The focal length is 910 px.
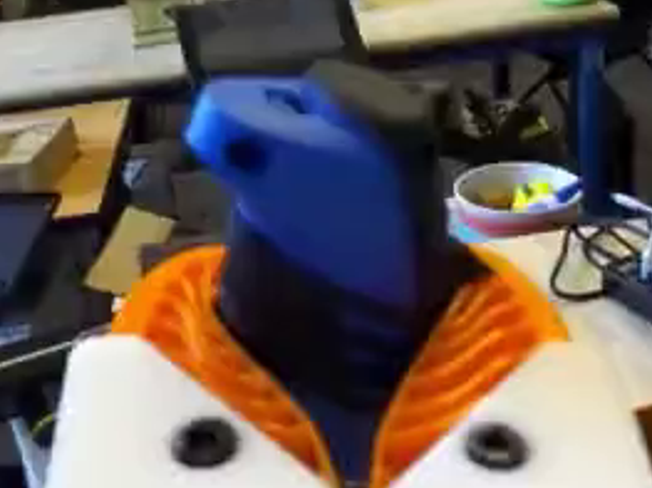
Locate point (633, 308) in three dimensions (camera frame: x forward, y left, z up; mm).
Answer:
(742, -251, -52)

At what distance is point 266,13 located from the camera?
1668 millimetres

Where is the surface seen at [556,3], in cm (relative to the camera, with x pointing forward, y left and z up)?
(186.6, -48.4, 50.6)

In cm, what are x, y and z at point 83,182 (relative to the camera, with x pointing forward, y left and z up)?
(136.0, 36.3, 9.4)

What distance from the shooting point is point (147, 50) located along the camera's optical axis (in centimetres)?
186.1

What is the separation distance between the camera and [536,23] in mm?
1803

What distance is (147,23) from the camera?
1997 mm

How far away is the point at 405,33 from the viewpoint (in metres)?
1.826

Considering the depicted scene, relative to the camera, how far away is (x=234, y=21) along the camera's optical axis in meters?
1.661

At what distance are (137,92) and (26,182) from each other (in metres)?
0.418

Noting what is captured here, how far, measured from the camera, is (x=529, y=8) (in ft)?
6.134

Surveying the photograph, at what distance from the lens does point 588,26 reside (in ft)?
5.950

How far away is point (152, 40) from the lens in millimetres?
1917
